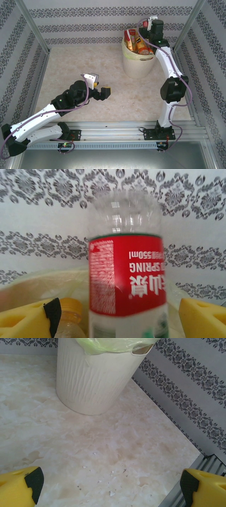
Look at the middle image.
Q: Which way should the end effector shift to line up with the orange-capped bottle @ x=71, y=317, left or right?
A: left
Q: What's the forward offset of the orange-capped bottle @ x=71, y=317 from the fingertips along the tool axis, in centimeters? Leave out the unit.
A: 3.6
